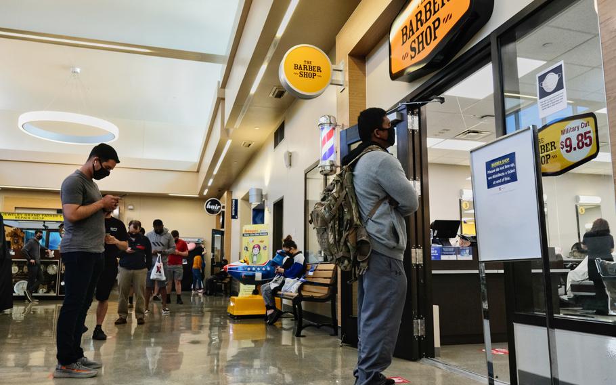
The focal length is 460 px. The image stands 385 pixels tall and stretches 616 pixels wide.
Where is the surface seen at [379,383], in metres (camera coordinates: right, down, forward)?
(0.34, 0.91, 2.18)

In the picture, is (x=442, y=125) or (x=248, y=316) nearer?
(x=248, y=316)

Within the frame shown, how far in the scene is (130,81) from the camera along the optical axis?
40.9 ft

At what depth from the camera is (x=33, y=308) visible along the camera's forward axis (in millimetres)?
8555

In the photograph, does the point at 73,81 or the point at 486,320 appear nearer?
the point at 486,320

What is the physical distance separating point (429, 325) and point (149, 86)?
11237 mm

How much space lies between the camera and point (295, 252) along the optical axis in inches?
256

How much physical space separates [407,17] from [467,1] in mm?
1004

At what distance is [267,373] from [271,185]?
708cm

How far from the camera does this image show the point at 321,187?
6.69 meters

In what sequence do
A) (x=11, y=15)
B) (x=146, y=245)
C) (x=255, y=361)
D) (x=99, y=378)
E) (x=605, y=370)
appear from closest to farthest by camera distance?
1. (x=605, y=370)
2. (x=99, y=378)
3. (x=255, y=361)
4. (x=146, y=245)
5. (x=11, y=15)

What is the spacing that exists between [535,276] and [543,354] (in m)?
0.43

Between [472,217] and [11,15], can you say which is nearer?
[11,15]

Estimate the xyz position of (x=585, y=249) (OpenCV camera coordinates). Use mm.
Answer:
(1481, 302, 2449)

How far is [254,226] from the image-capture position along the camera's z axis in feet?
31.2

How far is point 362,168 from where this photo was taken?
242 cm

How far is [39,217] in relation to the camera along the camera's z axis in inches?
468

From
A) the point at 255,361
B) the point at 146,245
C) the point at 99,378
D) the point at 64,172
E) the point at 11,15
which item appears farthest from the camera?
the point at 64,172

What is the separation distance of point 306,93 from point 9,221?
10.3 m

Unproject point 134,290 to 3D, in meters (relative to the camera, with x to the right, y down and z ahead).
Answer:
(-2.38, 1.34, 6.29)

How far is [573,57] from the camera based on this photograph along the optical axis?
2.49 metres

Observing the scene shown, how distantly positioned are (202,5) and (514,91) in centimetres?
719

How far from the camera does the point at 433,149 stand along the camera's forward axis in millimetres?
10758
